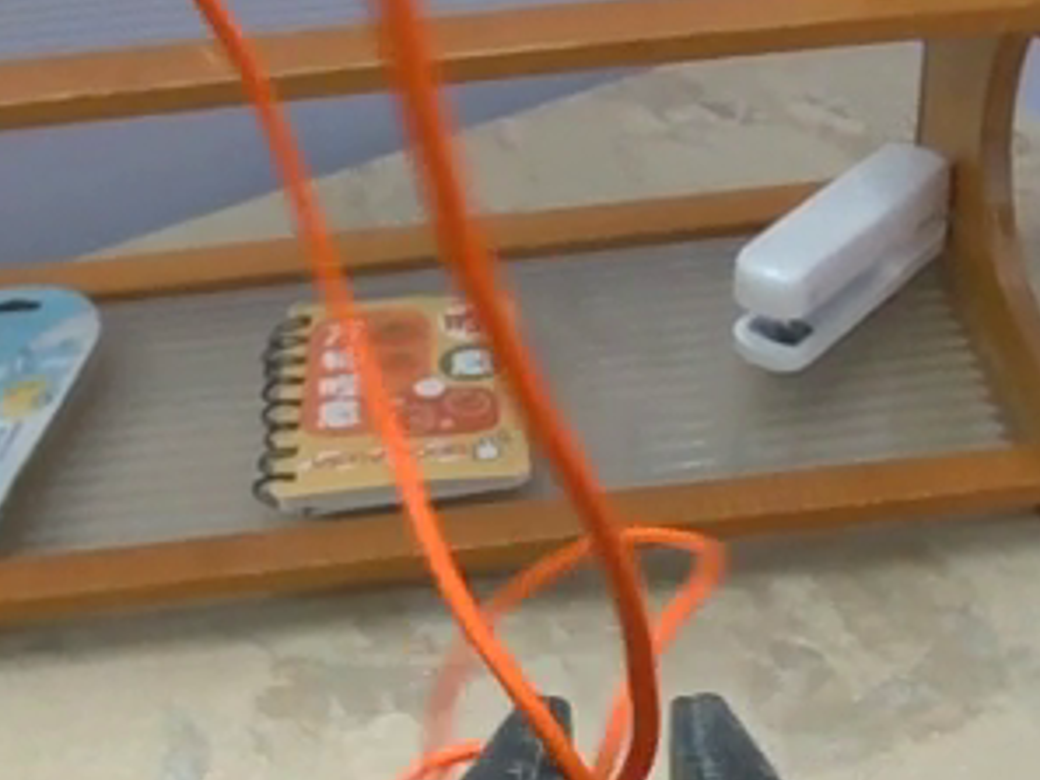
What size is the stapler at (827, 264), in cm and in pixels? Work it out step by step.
Physical size ≈ 9.7 cm
Edge pixels: (737, 337), (948, 169)
Size in pixels = √((948 - 737)² + (337 - 169)²) = 270 px
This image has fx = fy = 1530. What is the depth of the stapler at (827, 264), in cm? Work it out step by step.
Depth = focal length · physical size / size in pixels = 1530 · 9.7 / 270 = 55.0 cm
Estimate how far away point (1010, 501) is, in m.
0.460
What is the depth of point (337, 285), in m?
0.553
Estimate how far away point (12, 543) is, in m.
0.477
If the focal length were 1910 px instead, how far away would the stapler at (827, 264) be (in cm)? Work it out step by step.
Depth = focal length · physical size / size in pixels = 1910 · 9.7 / 270 = 68.6 cm
